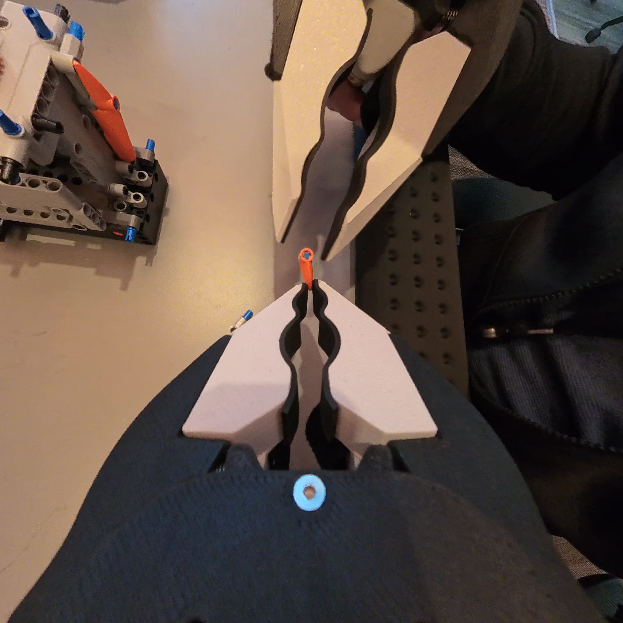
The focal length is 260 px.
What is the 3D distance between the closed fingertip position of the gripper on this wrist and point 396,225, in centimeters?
12.4

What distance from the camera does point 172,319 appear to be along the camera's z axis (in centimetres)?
19.5

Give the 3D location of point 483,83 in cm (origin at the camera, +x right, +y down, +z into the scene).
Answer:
(7.2, -9.6, 11.0)

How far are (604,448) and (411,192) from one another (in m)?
0.233

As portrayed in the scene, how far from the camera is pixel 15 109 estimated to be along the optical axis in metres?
0.106

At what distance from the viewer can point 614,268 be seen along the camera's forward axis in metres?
0.177

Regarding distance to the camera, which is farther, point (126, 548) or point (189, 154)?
point (189, 154)

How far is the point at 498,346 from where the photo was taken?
0.235 metres

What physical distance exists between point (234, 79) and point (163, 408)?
29.6 cm

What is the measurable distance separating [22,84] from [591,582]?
28.64 inches

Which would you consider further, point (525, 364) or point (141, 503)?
point (525, 364)

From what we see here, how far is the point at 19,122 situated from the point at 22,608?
15.6 centimetres

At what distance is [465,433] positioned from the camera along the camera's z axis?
63mm

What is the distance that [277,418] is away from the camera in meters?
0.068

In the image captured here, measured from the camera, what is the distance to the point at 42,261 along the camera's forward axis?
0.597ft

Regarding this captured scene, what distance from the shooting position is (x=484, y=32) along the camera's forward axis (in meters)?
0.103

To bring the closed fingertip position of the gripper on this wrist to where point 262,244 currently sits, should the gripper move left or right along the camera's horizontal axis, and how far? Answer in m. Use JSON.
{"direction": "left", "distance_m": 0.042}

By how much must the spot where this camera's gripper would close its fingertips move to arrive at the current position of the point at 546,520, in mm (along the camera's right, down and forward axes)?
(199, 193, 70)

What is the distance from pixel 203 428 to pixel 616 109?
392 millimetres

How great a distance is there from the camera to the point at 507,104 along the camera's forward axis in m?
0.227

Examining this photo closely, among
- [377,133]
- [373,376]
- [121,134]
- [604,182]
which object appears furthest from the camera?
[604,182]

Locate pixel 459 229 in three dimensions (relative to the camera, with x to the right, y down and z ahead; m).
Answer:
(0.219, -0.122, 0.387)

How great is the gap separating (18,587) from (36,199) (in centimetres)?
22.0

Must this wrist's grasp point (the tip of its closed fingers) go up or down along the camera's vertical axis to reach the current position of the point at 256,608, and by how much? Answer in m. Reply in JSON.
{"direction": "down", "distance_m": 0.058}

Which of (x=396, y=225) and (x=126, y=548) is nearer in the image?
(x=126, y=548)

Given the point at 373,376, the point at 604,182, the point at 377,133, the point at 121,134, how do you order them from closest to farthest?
1. the point at 373,376
2. the point at 377,133
3. the point at 121,134
4. the point at 604,182

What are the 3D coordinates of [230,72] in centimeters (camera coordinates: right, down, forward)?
(-7.4, -22.1, 24.1)
